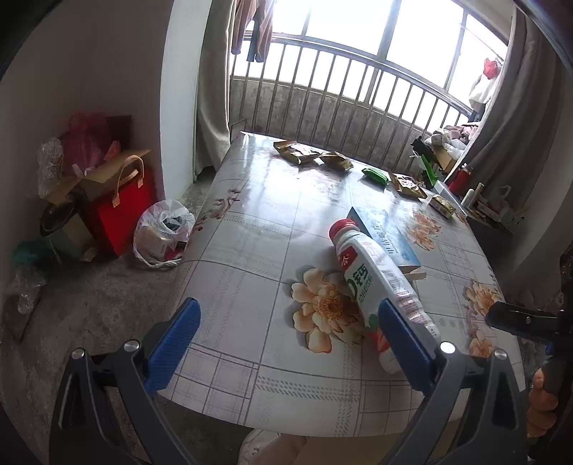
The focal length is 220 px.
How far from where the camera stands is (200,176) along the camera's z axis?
50.20 inches

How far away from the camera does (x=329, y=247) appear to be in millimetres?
307

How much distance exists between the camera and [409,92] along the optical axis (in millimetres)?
1447

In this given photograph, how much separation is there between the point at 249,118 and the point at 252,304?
2.195 meters

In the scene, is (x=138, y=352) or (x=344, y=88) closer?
(x=138, y=352)

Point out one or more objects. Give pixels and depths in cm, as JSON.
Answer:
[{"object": "railing", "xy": [340, 103], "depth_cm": 171.7}, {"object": "white plastic bag", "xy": [163, 232], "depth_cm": 77.8}, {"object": "red paper bag", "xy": [124, 211], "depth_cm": 71.2}, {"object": "white plastic bottle", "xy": [376, 282], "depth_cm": 20.4}]

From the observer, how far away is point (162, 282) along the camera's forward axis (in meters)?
0.725

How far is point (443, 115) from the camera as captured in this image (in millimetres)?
1483

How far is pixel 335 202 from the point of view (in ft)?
1.316

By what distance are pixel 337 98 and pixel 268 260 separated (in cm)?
201.4

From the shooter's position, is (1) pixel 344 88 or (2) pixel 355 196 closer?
(2) pixel 355 196

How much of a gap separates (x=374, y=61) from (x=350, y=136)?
0.818m

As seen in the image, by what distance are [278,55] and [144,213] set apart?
1776mm

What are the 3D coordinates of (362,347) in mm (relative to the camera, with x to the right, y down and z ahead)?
(79, 113, 202)

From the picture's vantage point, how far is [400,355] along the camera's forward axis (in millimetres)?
77

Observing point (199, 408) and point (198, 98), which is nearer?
point (199, 408)

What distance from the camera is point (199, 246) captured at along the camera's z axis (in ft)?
0.870

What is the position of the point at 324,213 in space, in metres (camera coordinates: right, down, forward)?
(0.063, -0.046, 0.366)
